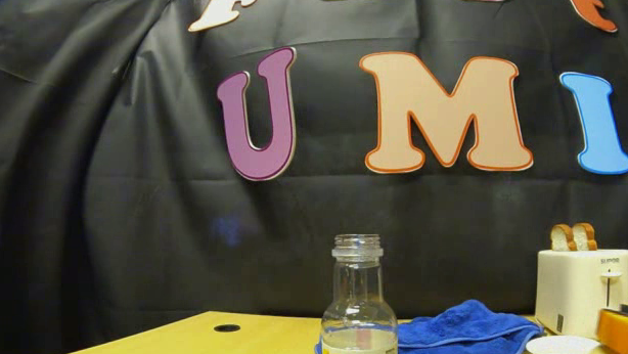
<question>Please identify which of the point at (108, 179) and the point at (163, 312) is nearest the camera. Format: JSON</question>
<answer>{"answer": "point at (163, 312)"}</answer>
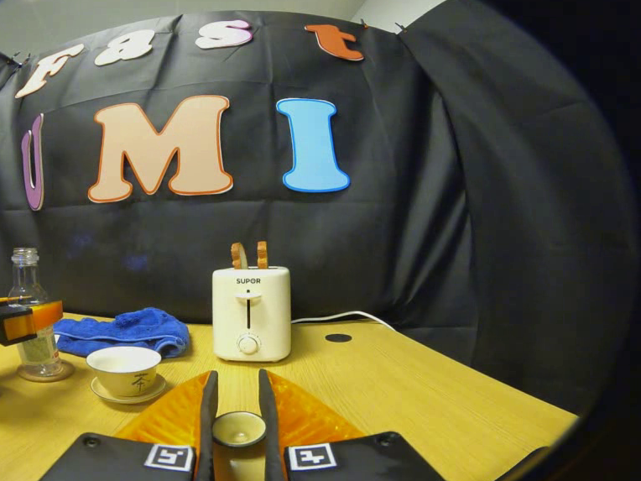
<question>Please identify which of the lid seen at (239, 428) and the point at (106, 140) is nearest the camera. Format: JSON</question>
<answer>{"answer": "lid seen at (239, 428)"}</answer>
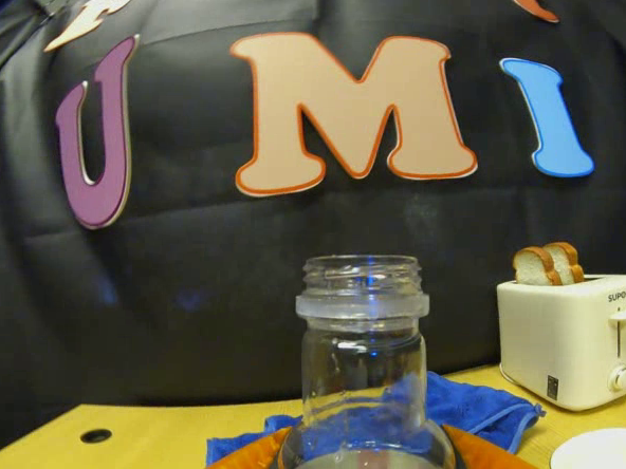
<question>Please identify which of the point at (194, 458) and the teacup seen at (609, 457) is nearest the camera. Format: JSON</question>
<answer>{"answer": "teacup seen at (609, 457)"}</answer>
